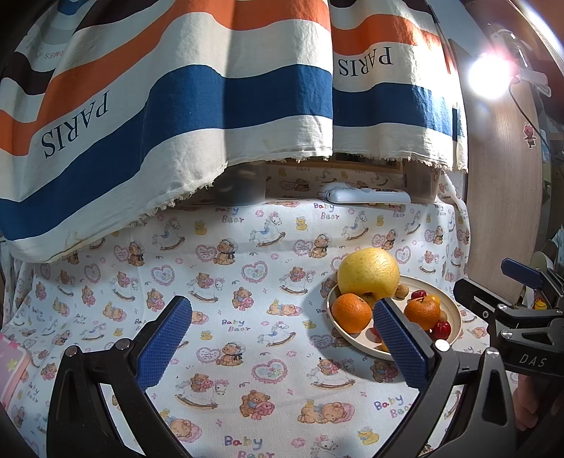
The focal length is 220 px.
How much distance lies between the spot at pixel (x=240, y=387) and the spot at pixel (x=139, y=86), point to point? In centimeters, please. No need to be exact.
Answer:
32
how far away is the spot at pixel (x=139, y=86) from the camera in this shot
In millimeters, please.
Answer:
149
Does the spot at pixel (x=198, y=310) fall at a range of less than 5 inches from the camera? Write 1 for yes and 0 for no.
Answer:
0
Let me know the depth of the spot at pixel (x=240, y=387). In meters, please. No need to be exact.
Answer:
0.17
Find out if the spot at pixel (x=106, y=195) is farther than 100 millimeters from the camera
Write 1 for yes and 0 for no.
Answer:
1
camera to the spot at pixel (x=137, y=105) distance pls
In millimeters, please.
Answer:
155
